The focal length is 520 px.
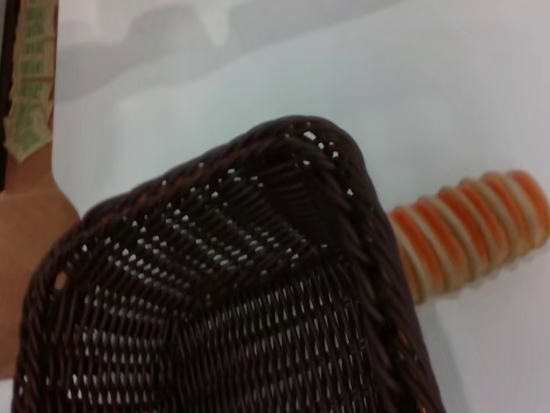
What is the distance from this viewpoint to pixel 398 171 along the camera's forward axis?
1.251 feet

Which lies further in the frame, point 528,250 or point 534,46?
point 534,46

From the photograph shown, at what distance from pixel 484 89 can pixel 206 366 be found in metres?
0.296

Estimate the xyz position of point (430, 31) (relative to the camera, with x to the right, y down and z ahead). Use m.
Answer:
(0.126, -0.149, 0.444)

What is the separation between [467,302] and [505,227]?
54mm

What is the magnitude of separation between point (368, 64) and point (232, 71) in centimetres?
11.2

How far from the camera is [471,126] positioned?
39.7cm

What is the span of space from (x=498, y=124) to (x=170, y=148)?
0.249 meters

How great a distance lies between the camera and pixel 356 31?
44.6cm

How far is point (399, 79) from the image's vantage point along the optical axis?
42.1 cm

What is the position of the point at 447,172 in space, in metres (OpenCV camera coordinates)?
(0.121, -0.026, 0.380)

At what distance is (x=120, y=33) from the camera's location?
453mm

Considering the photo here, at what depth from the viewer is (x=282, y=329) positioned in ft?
1.136

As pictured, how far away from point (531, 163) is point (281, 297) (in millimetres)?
205

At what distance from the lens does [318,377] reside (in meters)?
0.329

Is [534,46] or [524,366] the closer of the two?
[524,366]

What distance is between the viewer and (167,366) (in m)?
0.362

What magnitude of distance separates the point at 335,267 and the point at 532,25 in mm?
276

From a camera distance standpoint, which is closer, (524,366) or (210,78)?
(524,366)

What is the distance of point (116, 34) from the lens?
0.453 m

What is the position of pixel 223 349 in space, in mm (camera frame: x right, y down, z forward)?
(-39, 96, 353)
